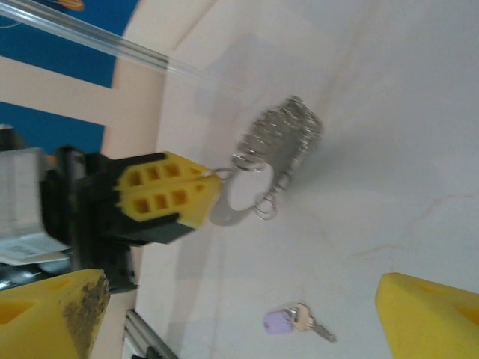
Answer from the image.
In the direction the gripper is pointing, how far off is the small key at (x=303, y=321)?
130 millimeters
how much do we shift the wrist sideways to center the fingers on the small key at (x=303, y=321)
right: 63 millimeters
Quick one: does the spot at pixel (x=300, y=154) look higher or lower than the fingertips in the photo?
higher
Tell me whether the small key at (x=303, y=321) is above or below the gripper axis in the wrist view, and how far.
down: 186 millimeters
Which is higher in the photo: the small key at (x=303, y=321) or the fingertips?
the fingertips
